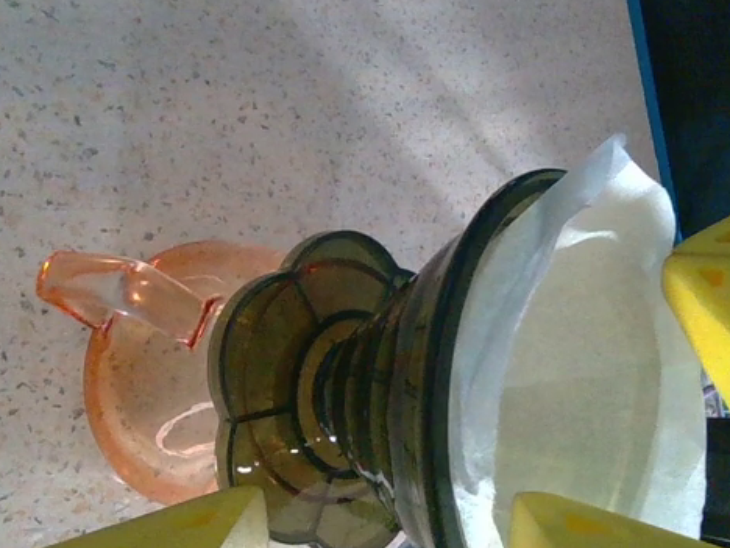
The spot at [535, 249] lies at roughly 10.5 cm from the camera.
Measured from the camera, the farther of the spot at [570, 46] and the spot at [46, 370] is the spot at [570, 46].
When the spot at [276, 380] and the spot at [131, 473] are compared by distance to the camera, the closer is the spot at [276, 380].
